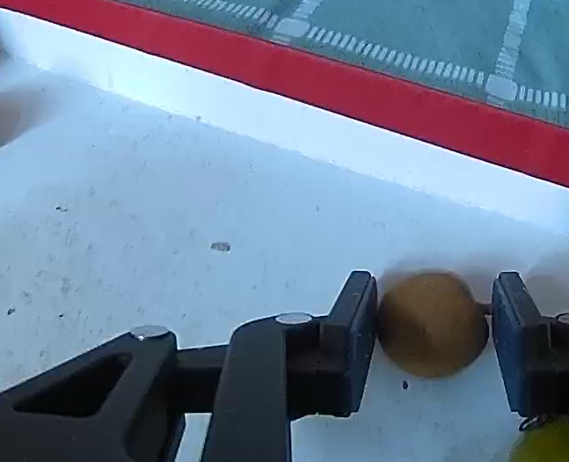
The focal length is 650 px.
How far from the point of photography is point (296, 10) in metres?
0.278

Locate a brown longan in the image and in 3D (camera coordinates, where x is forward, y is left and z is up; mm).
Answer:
[433, 325], at (140, -32, -21)

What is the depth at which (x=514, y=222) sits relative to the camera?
0.195 m

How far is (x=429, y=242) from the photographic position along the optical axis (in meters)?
0.190

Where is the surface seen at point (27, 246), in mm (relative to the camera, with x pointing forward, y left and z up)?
(184, 76, -7)

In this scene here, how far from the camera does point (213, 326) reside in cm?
17.2

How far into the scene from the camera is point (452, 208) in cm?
19.8

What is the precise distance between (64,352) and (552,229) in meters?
0.147

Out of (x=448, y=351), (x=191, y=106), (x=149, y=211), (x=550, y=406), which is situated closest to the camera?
(x=550, y=406)

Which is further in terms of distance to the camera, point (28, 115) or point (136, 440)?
point (28, 115)

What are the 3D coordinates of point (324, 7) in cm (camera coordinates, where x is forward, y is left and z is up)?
(28.1, -1.6, 9.9)

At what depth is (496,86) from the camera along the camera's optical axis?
0.248m

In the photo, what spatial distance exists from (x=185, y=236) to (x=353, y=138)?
6.0 centimetres

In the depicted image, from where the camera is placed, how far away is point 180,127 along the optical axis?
0.709 ft

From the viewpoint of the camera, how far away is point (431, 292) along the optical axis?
0.142 metres

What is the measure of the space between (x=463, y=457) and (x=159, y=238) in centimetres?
10.1

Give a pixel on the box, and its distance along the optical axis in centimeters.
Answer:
(353, 83), 19.2 centimeters

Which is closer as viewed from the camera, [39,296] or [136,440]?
[136,440]

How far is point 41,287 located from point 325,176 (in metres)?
0.093
